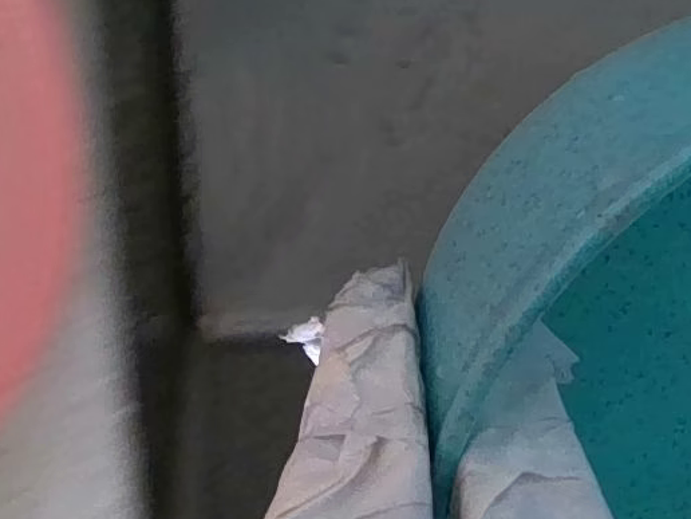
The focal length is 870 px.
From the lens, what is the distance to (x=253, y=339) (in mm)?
456

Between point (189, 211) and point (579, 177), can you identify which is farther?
point (189, 211)

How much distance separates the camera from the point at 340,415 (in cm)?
10.1

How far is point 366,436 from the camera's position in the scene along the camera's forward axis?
0.321 feet

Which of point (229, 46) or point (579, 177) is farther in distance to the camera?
point (229, 46)

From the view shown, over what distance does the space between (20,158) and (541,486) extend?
0.12 meters

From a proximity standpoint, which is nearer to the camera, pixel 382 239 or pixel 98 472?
pixel 98 472

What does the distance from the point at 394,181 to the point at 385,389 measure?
347 mm

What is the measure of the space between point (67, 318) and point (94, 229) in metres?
0.02

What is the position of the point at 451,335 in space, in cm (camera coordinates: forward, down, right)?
(10.9, 1.0, 1.3)

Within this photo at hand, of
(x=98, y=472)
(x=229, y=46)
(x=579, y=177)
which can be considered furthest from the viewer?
(x=229, y=46)

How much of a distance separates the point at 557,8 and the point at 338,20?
0.11 meters

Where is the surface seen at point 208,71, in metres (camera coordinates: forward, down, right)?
(0.403, -0.084, -0.062)

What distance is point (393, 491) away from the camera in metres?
0.09

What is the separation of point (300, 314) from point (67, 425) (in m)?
0.24

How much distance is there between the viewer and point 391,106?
43.1cm

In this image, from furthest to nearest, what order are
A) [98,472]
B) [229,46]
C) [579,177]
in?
[229,46] → [98,472] → [579,177]

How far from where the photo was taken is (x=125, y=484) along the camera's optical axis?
9.11 inches

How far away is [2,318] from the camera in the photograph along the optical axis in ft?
0.59

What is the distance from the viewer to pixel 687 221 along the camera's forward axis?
0.16m

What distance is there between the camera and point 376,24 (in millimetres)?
414

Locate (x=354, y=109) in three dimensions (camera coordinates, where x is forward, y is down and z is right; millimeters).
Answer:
(427, -71, 4)

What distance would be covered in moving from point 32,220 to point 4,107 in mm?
22
